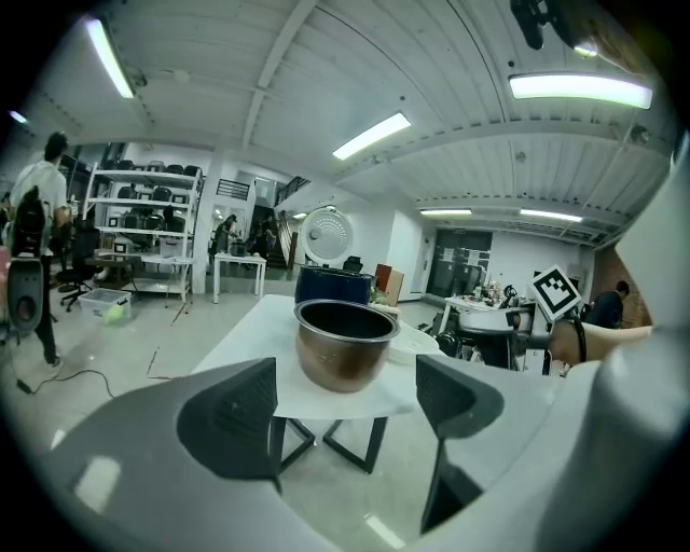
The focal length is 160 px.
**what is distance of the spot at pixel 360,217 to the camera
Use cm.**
The camera is 449.5 cm from the spot at pixel 360,217.

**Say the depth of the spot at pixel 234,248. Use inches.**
Somewhere near 89.5 in.

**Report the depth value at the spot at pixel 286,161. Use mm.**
About 2766 mm from the camera.

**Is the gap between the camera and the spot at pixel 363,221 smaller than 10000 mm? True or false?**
true

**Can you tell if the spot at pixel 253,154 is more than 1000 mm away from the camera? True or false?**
true

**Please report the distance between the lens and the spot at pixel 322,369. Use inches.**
Roughly 10.9 in from the viewpoint.

